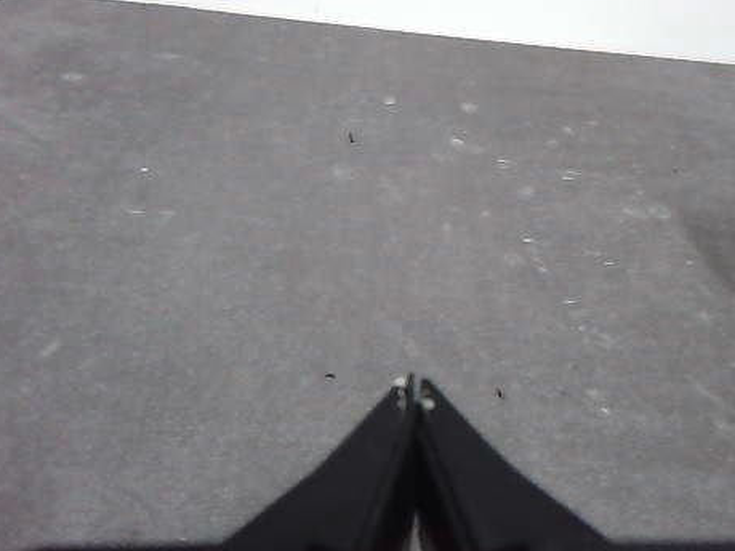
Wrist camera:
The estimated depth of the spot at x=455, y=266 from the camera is 38 centimeters.
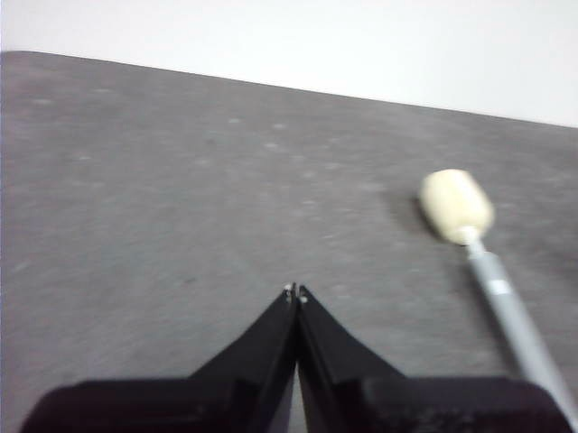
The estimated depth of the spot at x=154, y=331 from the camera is 26 centimeters.
